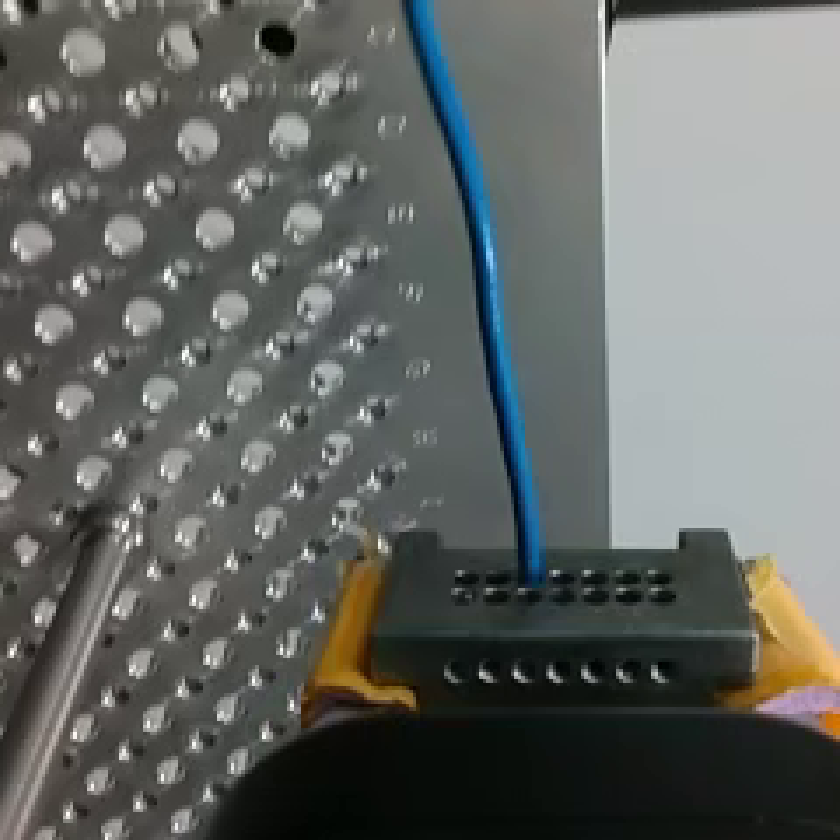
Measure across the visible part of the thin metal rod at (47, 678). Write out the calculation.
Actual span ~ 1.1 cm
Edges: (28, 670), (79, 692)
Span in pixels = sqrt((79 - 28)**2 + (692 - 670)**2) = 56 px
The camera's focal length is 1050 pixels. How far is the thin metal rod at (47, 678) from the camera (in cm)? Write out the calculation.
Distance = focal length * actual span / span in pixels = 1050 * 1.1 / 56 = 20.6 cm
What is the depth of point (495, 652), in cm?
10.8
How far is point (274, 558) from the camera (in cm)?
28.5
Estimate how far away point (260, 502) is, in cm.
27.7
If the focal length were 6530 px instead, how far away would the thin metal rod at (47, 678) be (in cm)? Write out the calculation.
Distance = focal length * actual span / span in pixels = 6530 * 1.1 / 56 = 128.3 cm
